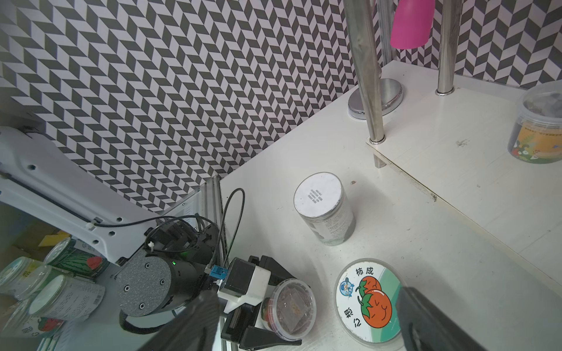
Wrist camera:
I want to know how far the point at [114, 172] is from the camera. In centimetres, please. Roughly is fine. Tell me briefly.

It's roughly 56cm from the lens.

Looking at this photo, what's the depth of the point at [326, 304]? In centimetres, please. Roughly is fine. Tell me briefly.

30cm.

Let me know the depth of the point at [440, 226]. In centimetres, please. Roughly is fine. Tell me briefly.

It's about 30cm away.

dist the point at [389, 290] to the point at [326, 304]? In centimetres, please. Roughly is fine. Tell me briefly.

Somewhere around 13cm.

Guess how far the point at [204, 197] is from the lens. In centimetres, please. Roughly is fine. Tell me briefly.

Approximately 60cm.

Along the viewing direction, how far away is the point at [389, 290]? In centimetres, please. Roughly is fine. Tell me briefly.

It's roughly 21cm from the lens.

